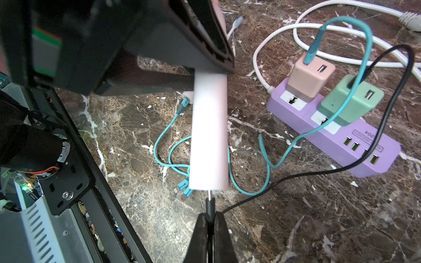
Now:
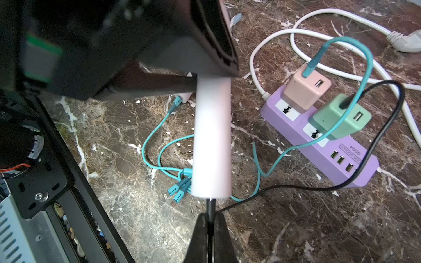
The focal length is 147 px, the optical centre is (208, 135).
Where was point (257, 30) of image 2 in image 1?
[259, 30]
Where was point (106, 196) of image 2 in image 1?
[122, 194]
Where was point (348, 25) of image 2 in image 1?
[354, 12]
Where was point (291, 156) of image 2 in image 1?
[301, 148]
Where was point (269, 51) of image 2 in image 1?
[273, 48]
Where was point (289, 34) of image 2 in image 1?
[292, 29]
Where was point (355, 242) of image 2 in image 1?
[382, 236]
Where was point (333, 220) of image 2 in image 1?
[353, 212]
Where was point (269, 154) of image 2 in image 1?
[278, 147]
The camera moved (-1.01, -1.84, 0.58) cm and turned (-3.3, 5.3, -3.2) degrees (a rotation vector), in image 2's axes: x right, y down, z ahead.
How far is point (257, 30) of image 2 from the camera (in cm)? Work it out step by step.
In image 1: (259, 30)
Lens distortion: small, but non-square pixels can throw off triangulation
Depth by eye ≈ 30.6 cm
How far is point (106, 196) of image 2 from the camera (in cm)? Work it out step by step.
In image 1: (122, 194)
Lens distortion: small, but non-square pixels can throw off triangulation
Depth by eye ≈ 21.4 cm
